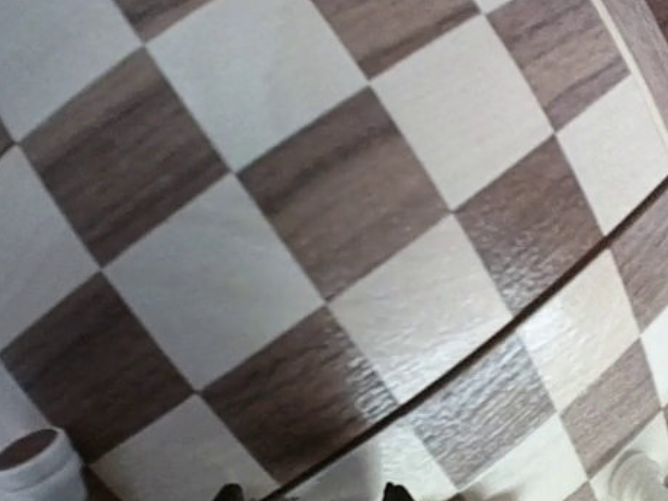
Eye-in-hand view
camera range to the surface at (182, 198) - 85 mm
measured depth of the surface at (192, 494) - 92 mm
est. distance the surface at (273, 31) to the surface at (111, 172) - 40 mm
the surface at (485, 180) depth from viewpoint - 95 mm
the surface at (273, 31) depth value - 84 mm
